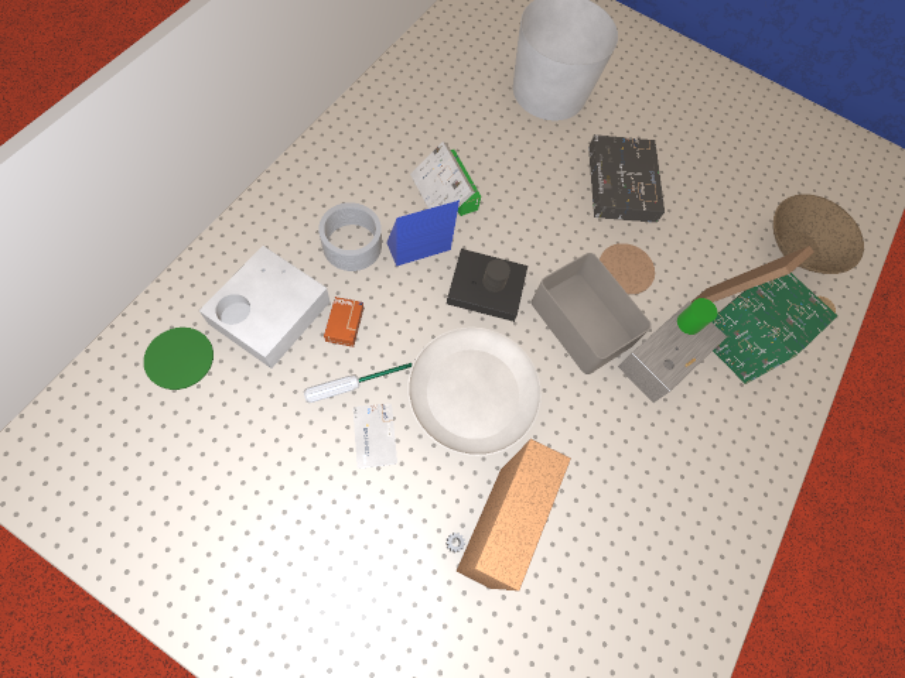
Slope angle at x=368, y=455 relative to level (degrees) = 0
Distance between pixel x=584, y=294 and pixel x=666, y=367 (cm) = 17.1
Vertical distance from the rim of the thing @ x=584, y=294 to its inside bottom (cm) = 6.4
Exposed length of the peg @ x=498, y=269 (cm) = 3.8
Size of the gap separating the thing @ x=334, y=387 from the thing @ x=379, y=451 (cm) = 2.3
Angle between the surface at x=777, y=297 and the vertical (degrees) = 90
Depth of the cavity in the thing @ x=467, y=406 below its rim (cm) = 2.0
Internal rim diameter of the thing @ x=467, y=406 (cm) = 18.3
